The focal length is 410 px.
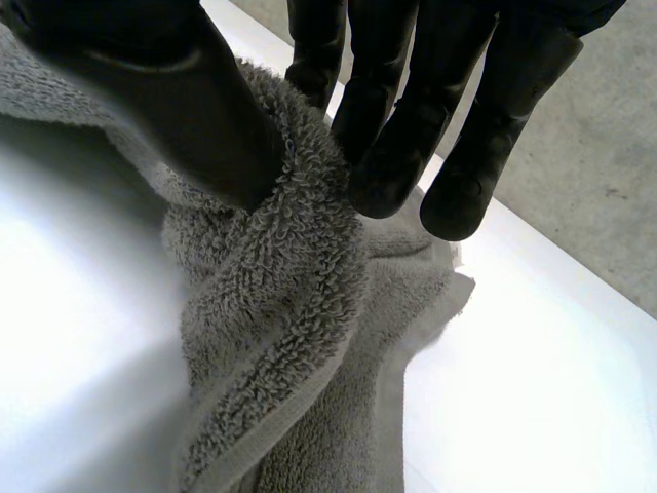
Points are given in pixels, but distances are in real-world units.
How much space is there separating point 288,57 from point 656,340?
0.699 m

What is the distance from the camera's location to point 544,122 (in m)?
0.592

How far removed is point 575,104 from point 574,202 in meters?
0.142

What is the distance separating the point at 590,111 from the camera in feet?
1.836

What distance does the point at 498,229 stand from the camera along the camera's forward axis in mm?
550

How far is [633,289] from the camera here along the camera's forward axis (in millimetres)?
593

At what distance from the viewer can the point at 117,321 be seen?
26.6cm

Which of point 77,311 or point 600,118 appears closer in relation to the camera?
point 77,311

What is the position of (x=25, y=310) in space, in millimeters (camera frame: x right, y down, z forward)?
(-189, 43, 252)

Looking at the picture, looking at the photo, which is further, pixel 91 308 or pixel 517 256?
pixel 517 256

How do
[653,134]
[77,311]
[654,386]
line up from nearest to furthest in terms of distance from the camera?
[77,311] → [654,386] → [653,134]

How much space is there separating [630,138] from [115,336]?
2.144 ft

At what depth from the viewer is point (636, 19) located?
0.510 m

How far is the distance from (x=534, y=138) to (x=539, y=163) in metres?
0.040

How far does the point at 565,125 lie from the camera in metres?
0.581

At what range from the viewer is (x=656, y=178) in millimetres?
543

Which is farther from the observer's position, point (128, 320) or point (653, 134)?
point (653, 134)

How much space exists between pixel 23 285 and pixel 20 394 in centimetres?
7.6

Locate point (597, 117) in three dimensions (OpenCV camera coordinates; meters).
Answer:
(0.380, -0.175, 0.558)

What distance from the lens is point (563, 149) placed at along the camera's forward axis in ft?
1.936

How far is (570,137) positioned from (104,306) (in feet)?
2.047

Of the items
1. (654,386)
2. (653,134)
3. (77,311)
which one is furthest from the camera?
(653,134)

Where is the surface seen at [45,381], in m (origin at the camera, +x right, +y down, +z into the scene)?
(-0.160, 0.079, 0.230)
